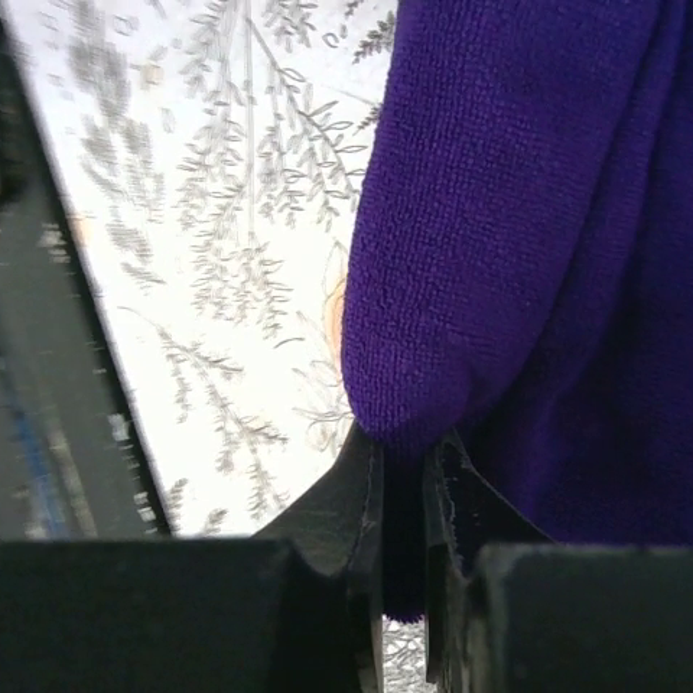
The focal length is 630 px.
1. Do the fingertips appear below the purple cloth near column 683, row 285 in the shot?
yes
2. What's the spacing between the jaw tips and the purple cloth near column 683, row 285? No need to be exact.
7 cm
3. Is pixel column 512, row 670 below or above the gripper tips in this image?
below
